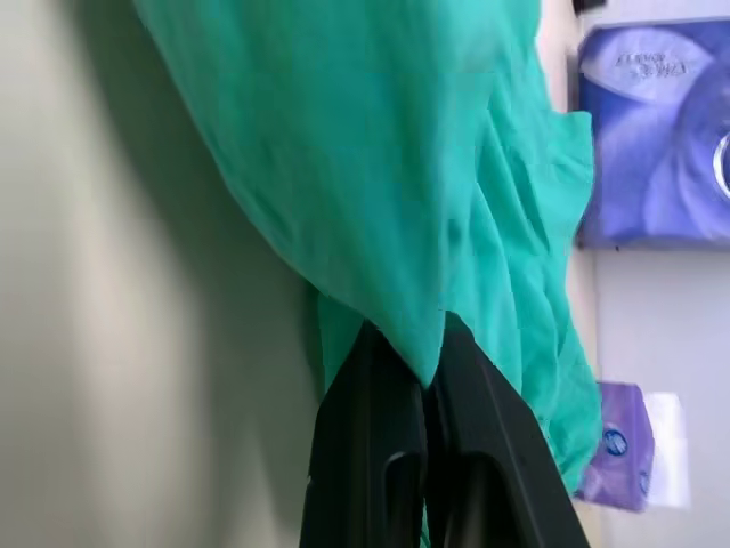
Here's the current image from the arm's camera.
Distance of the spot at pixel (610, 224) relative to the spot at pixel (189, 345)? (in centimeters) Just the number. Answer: 50.2
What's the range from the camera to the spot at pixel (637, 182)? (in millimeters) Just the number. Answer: 472
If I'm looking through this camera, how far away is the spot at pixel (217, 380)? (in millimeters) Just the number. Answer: 91
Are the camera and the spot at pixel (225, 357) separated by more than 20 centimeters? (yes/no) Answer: No.
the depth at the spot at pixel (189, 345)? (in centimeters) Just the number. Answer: 8.7
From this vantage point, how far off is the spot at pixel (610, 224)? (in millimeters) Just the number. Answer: 481
